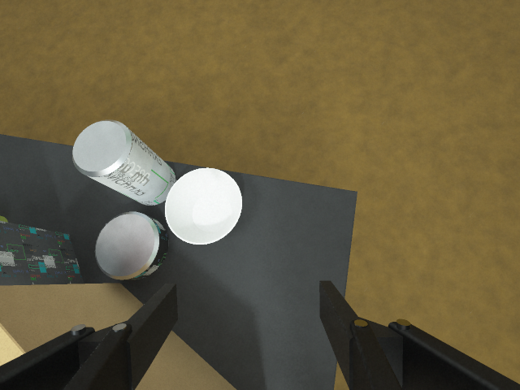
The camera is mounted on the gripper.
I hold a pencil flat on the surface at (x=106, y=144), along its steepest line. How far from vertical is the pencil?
90 degrees
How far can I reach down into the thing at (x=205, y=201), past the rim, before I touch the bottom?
39 mm
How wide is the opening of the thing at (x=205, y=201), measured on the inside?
94 mm
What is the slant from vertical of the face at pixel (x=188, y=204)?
29 degrees
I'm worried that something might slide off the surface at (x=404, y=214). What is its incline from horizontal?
0 degrees
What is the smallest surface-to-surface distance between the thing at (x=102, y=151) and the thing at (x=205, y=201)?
17 mm
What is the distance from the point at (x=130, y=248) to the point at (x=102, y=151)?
124 mm
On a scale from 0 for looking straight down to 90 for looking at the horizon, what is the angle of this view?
18 degrees
